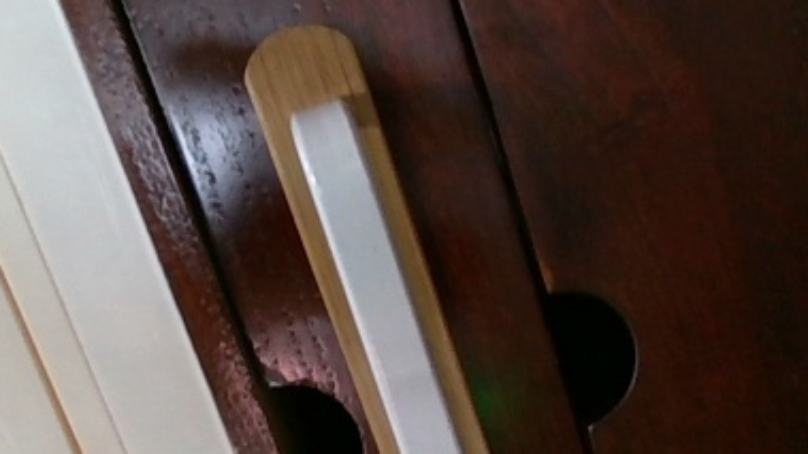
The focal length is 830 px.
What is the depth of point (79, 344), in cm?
22.4
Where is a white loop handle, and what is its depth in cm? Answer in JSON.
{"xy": [399, 352], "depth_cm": 19.7}
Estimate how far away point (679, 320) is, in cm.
23.4
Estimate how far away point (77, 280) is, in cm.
22.1
